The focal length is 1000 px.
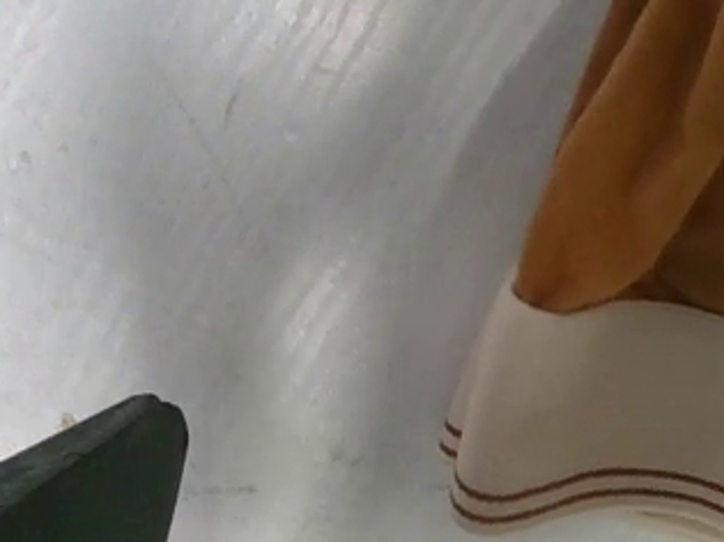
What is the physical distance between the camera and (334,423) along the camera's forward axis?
162mm

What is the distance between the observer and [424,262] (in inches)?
6.01

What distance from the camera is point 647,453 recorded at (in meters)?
0.153

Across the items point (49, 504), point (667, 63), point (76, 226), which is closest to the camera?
point (49, 504)

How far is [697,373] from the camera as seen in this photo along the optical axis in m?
0.149

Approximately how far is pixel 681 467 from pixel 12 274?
0.108 m

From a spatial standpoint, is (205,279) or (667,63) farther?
(205,279)

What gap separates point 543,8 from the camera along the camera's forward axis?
14.0cm

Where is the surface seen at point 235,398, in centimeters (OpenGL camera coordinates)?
(-2.0, -2.0, -16.2)

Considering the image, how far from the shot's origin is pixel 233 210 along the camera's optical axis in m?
0.153

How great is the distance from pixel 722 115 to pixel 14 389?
0.116m

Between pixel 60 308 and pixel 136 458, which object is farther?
pixel 60 308

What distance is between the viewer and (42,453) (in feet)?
0.396

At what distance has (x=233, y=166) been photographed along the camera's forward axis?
0.151 metres

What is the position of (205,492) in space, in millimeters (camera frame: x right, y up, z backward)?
(-25, -37, -168)

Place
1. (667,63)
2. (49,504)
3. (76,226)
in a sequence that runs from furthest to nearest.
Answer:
(76,226)
(667,63)
(49,504)

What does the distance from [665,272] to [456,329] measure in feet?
0.110

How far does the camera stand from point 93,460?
4.81 inches

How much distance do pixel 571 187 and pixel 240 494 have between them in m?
0.075

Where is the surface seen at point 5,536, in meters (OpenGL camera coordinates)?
(-0.035, -0.026, -0.102)

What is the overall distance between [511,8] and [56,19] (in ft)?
0.210

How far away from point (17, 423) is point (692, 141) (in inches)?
4.50
